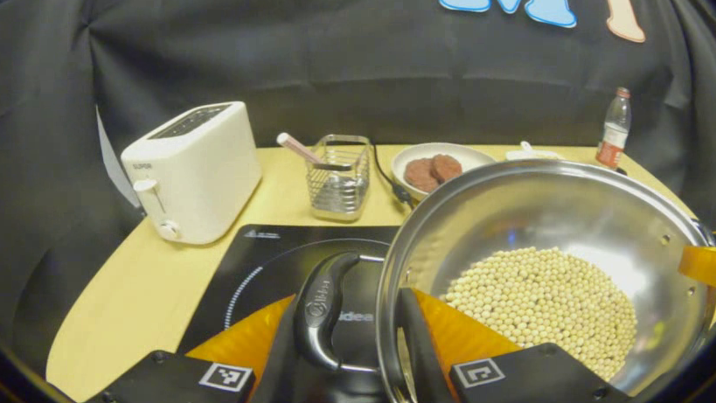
Given the cooktop at pixel <260, 267> and the point at <516, 76>, return the one farther from the camera. Return JSON. -> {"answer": "point at <516, 76>"}
In the actual world, the cooktop at pixel <260, 267> is how far from the toaster at pixel <193, 170>, in m? Return JSON. -> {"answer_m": 0.169}
What's the depth of the toaster at pixel <193, 170> in this frame, in m? Return JSON. -> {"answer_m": 0.317}
Would you say the point at <352, 52> is behind the point at <301, 154>, depth-wise, from the camera's view? Return JSON. -> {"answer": true}
How long would a straight line from the point at <516, 76> to the point at <524, 113> be, in m? Return JSON. -> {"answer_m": 0.106}
How far is the point at <364, 24> from the point at <243, 281>, in m? Return JSON. -> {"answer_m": 0.569}
